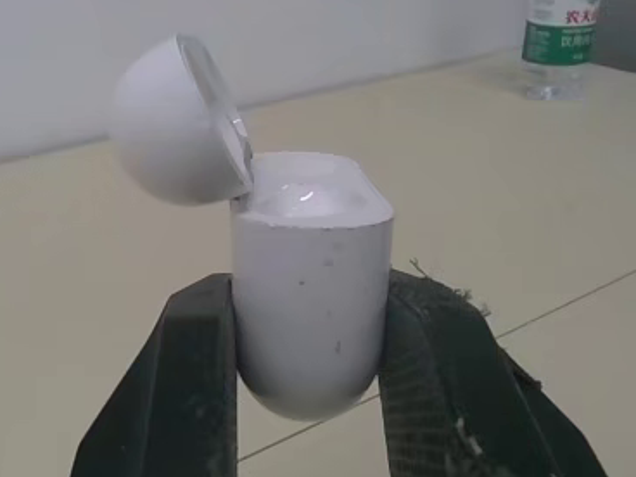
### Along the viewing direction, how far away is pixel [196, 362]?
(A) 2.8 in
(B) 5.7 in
(A) 2.8 in

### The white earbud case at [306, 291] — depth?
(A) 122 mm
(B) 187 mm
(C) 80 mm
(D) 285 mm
(C) 80 mm

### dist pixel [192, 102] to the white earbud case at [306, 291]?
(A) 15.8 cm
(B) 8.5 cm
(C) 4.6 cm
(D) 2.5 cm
(D) 2.5 cm

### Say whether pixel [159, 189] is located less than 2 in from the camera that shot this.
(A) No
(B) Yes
(A) No

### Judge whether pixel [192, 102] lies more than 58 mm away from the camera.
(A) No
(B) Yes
(B) Yes

